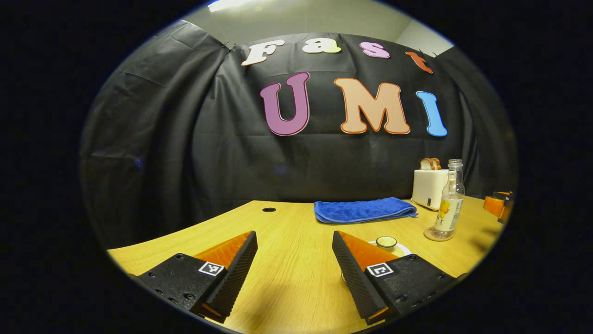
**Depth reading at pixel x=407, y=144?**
19.7 inches.

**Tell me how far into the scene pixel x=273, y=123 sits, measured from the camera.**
24.8 inches.

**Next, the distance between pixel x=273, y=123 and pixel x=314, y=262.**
23.9 inches.

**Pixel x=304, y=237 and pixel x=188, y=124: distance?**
29.7 inches.

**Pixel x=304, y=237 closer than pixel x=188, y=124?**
Yes.

